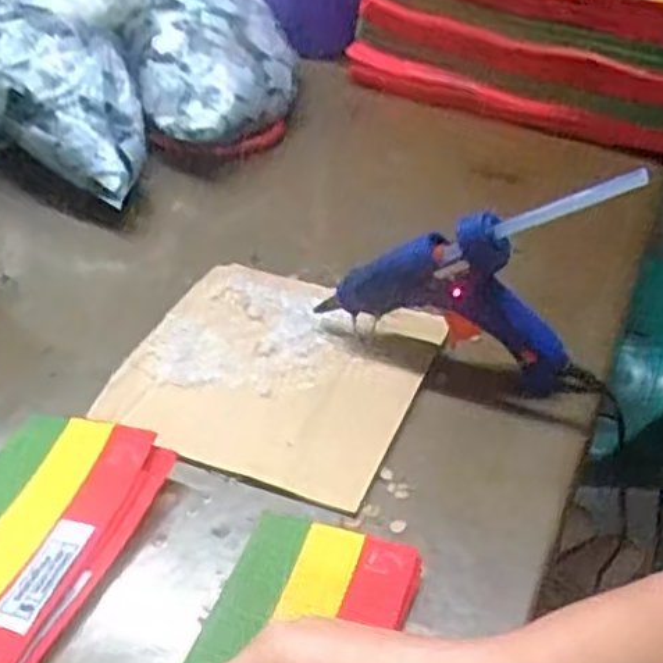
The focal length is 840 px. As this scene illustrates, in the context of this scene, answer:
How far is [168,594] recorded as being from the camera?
0.381 meters

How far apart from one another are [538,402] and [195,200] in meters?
0.340

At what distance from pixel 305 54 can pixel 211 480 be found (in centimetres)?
48.1

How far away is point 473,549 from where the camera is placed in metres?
0.404

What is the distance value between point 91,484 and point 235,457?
7.2cm

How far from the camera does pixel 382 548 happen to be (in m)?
0.376

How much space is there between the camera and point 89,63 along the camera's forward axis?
63.4 centimetres

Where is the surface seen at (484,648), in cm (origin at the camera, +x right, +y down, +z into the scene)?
(4.9, 10.3, 25.7)

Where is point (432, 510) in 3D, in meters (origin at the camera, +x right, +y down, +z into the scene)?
(0.052, 0.092, 0.416)

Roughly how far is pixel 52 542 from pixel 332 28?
542mm

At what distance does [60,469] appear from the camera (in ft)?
1.384

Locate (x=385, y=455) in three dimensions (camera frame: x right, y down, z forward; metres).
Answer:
(0.029, 0.067, 0.440)

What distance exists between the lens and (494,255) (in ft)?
1.444

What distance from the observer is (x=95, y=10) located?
2.162ft

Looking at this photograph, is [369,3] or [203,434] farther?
[369,3]

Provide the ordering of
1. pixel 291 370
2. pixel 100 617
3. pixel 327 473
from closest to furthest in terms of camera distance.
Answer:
pixel 100 617
pixel 327 473
pixel 291 370

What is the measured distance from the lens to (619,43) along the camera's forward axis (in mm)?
646

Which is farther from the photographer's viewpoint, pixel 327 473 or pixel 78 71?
pixel 78 71

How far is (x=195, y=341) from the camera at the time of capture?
19.86 inches

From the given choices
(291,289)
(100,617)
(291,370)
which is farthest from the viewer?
(291,289)

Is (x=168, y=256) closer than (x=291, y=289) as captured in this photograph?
No

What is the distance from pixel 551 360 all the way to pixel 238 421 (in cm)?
17.9

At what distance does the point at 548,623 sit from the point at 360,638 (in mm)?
66
